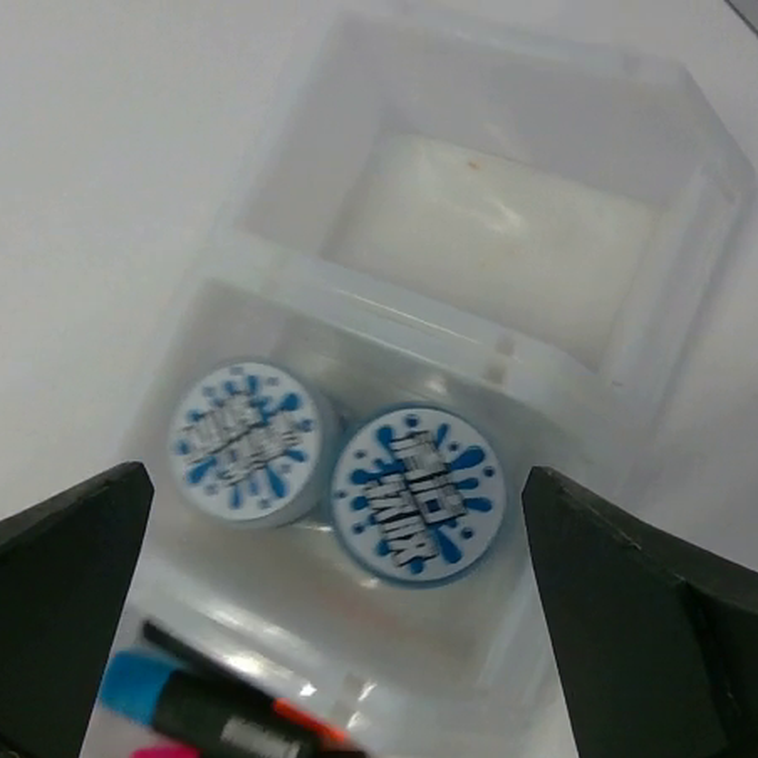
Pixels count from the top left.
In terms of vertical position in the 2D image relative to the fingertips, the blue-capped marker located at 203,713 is further down.
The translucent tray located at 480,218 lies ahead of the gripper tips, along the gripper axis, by 185 mm.
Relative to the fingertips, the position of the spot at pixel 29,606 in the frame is lower.
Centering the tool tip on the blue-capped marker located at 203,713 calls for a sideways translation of 59 mm to the left.
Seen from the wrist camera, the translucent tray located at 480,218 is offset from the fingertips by 62 mm to the right.
